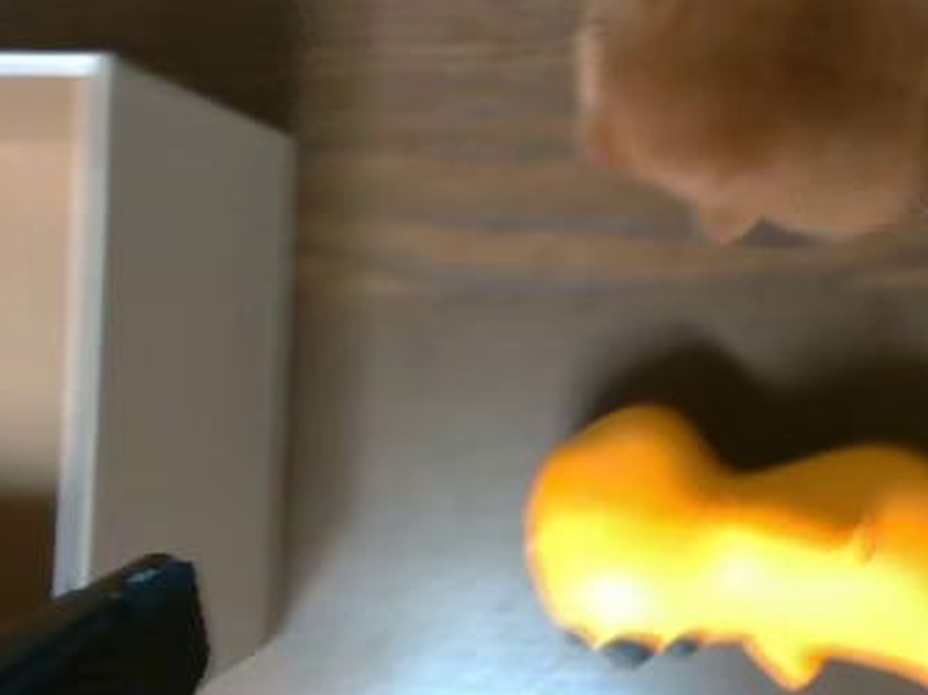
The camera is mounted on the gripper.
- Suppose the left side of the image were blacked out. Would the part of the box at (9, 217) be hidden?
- Yes.
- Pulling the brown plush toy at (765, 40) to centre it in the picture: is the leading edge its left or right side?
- Left.
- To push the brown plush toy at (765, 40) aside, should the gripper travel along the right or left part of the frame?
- Right.
